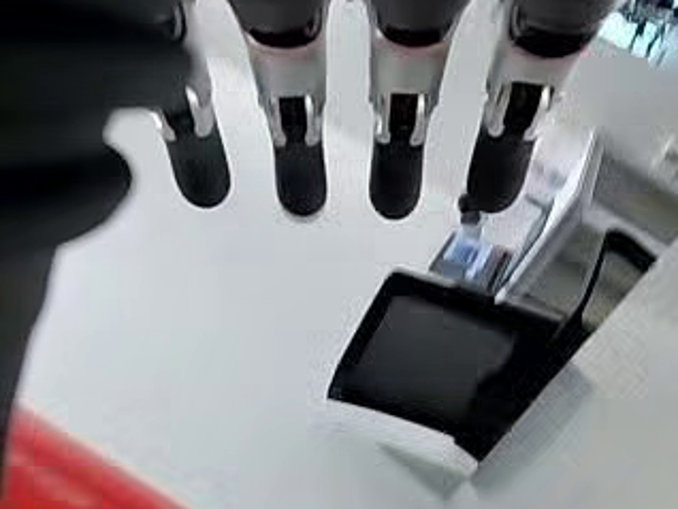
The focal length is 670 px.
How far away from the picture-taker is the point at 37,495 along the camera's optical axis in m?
0.111

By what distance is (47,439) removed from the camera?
0.122 meters

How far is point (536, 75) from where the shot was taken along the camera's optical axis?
0.477 feet

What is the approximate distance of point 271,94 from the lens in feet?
0.575

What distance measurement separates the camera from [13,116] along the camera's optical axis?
5.1cm

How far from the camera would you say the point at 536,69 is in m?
0.143

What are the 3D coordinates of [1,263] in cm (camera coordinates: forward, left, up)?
(5.4, 2.7, -0.1)

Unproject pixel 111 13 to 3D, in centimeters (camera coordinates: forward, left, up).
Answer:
(5.4, 1.7, 1.8)

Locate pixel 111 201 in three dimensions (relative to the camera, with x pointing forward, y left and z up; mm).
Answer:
(60, 20, 5)

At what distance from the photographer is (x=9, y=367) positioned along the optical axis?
0.062 meters

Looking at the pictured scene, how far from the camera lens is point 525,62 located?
0.143m

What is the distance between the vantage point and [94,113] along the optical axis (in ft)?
0.184
